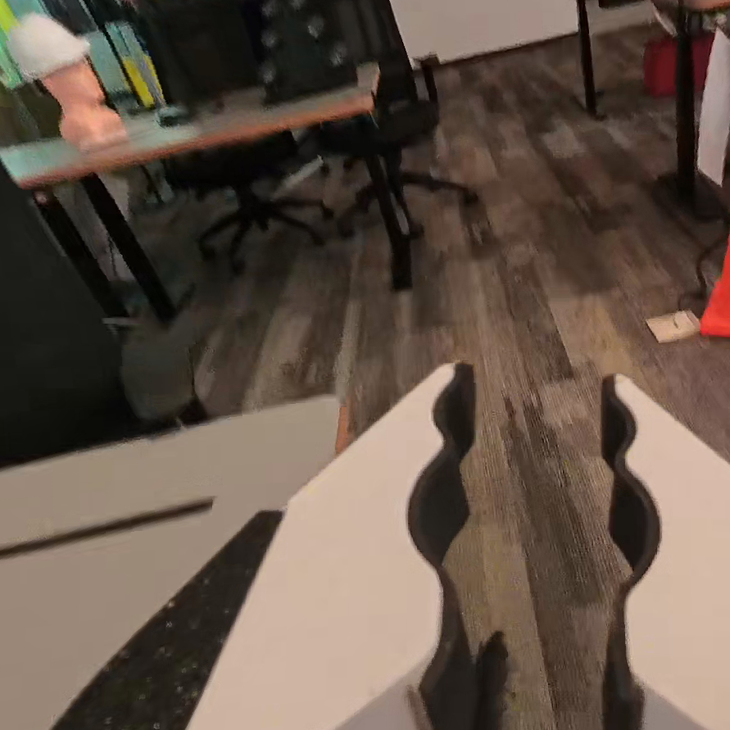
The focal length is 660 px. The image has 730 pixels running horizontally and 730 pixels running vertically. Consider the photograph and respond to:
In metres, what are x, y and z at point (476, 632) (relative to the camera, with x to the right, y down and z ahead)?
(0.222, 0.539, 1.262)

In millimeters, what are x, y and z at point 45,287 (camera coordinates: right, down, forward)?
(-458, -106, 1171)

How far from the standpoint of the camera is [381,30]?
3.300 metres

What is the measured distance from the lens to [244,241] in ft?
12.352

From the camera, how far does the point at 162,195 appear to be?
4.989 metres

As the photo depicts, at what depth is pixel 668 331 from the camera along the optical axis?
194.3cm

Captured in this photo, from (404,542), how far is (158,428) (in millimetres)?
889

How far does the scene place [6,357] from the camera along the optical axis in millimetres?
1167

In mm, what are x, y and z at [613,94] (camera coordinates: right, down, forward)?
(1706, -1836, 4471)

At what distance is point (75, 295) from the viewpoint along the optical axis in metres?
1.180

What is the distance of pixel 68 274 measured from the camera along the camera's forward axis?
1.179 m

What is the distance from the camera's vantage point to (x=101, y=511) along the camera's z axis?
82.9 centimetres

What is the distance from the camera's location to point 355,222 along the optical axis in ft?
11.735
